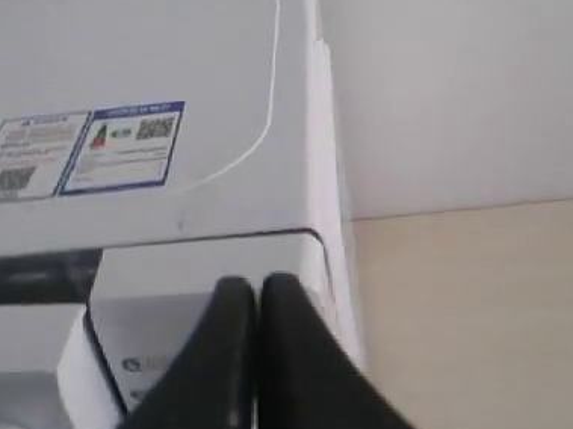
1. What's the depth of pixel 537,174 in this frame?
62.1 cm from the camera.
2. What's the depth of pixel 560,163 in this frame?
61.3 cm from the camera.
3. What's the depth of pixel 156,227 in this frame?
28.0 cm from the camera.
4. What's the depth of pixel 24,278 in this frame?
28.0 cm from the camera.
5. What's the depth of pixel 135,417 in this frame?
7.9 cm from the camera.
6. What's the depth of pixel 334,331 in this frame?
28.8 cm from the camera.
